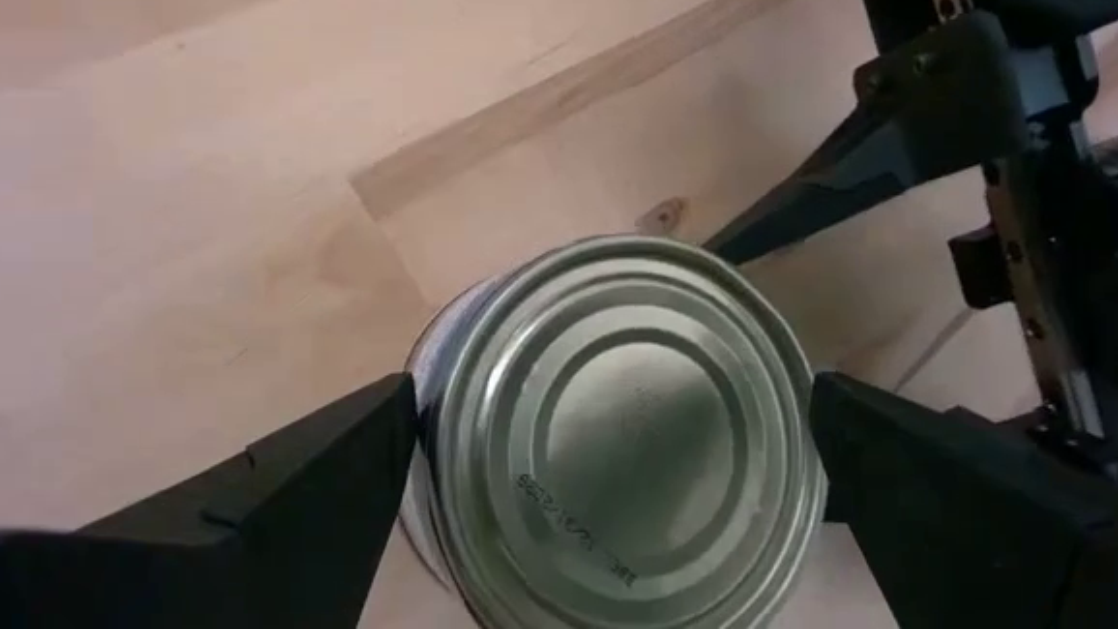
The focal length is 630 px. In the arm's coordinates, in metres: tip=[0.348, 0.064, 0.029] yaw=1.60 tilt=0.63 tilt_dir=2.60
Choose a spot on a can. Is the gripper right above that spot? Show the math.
Can: at (614, 438)
Going straight down, the gripper lands at: (605, 396)
Error right in the picture: about 0.002 m
Error up in the picture: about -0.008 m
Picture right, in the arm's axes = (cos(yaw), sin(yaw)) = (cos(1.60), sin(1.60)) = (-0.029, 1.000)
Picture up, in the arm's axes = (-sin(yaw), cos(yaw)) = (-1.000, -0.029)
Move = error right * picture right + error up * picture up = 0.002 * (-0.029, 1.000) + (-0.008) * (-1.000, -0.029) = (0.008, 0.002) m
Target = tip + move = (0.348, 0.064) + (0.008, 0.002) = (0.356, 0.066) m
Length of the move = sqrt(0.008^2 + 0.002^2) = 0.008 m
Lined up (within 0.02 m)? 0.008 < 0.02, so yes
